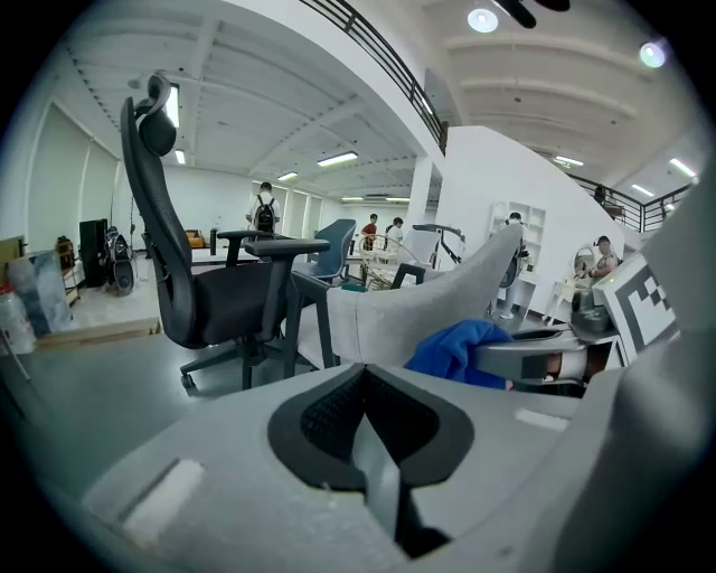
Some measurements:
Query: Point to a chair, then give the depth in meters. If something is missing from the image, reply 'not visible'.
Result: 449,296, 0.20 m
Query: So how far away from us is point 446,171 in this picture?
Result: Approximately 2.97 m.
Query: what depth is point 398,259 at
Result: Somewhere near 1.86 m.
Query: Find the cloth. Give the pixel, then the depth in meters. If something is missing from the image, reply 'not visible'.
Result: 453,347, 0.12 m
